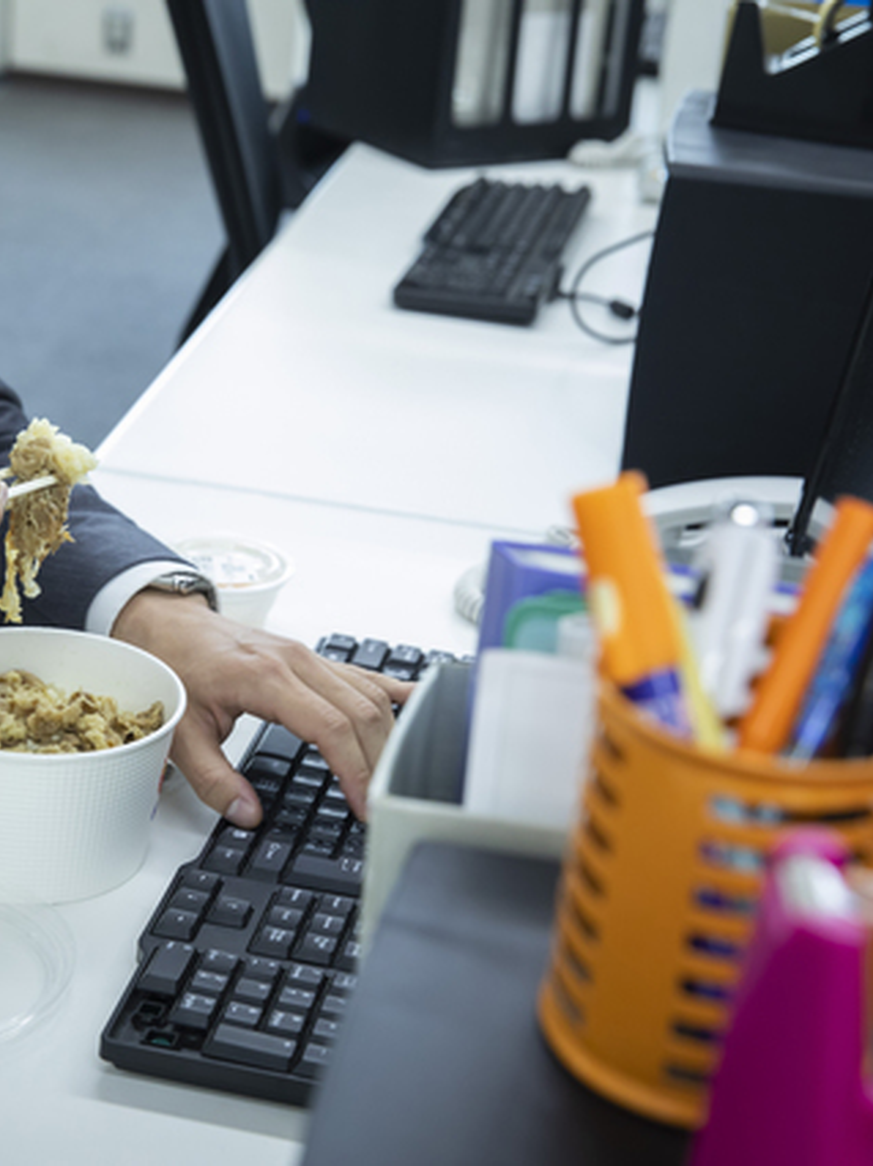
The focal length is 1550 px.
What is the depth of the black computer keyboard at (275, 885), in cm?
77.4
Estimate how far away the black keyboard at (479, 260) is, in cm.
200.0
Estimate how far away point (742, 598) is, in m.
0.41
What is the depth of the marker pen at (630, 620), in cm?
40.1
